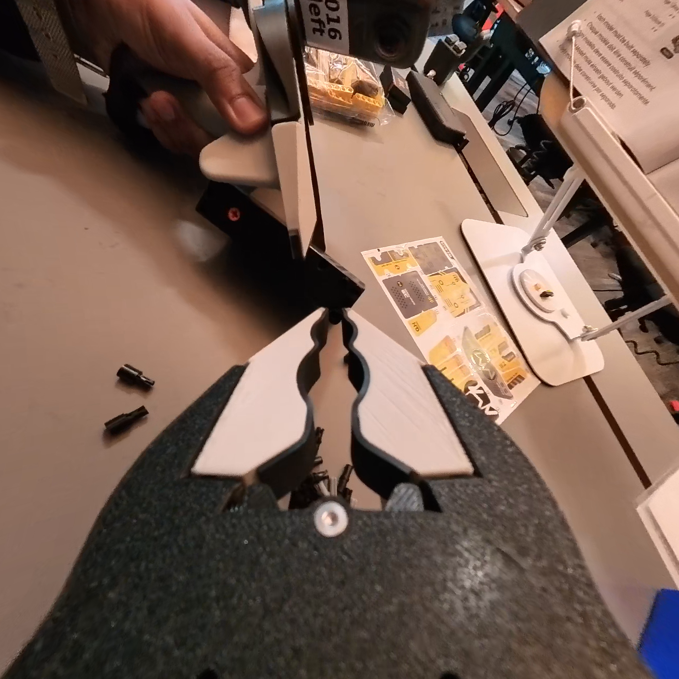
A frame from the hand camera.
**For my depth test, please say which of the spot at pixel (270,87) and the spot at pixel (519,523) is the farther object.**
spot at pixel (270,87)

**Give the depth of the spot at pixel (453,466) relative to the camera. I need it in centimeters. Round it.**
7

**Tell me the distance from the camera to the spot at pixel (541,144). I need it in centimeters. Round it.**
156

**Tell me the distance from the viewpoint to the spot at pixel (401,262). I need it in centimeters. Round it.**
28

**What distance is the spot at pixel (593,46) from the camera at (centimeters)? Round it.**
25

